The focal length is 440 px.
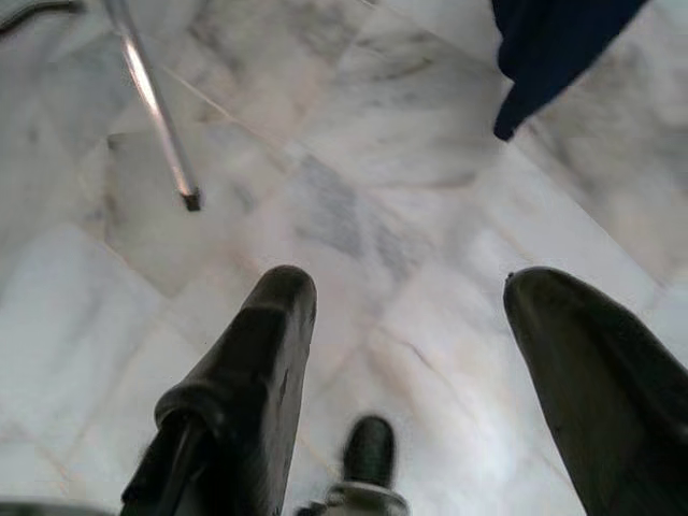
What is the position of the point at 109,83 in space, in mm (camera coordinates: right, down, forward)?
(-451, -329, 827)

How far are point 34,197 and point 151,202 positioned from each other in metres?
0.247

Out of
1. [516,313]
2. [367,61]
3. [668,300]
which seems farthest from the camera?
[367,61]

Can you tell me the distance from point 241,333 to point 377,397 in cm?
57.1

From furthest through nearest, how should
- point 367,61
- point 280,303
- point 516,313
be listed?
point 367,61
point 516,313
point 280,303

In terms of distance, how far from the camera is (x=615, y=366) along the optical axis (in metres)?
0.064

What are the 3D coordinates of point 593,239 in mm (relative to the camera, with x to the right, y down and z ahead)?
(365, -22, 629)

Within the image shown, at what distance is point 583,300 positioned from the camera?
0.077 meters

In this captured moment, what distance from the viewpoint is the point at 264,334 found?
68mm

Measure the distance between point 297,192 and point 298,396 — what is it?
2.057 ft

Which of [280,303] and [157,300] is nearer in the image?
[280,303]

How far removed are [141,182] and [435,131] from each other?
0.517m

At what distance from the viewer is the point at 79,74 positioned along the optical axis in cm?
83.8

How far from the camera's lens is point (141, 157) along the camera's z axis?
779 mm

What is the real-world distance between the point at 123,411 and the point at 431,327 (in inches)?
18.57

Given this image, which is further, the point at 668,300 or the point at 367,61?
the point at 367,61

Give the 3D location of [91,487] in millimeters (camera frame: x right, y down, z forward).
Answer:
(-362, 336, 621)

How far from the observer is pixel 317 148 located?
0.722 metres

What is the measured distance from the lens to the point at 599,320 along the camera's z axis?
0.232ft

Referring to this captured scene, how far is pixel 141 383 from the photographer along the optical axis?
0.646 metres

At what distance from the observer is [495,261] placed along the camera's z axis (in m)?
0.633

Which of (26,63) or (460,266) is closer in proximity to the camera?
(460,266)

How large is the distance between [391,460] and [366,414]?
67 millimetres
